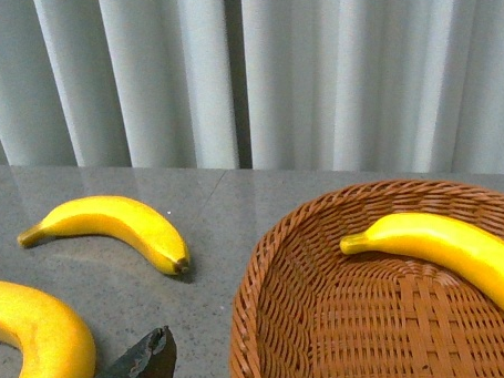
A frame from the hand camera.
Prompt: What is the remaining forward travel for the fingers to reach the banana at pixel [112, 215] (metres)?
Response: About 0.305 m

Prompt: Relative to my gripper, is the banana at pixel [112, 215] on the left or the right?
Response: Left

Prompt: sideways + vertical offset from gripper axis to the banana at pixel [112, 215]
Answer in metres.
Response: 0.196 m to the left, 0.127 m down

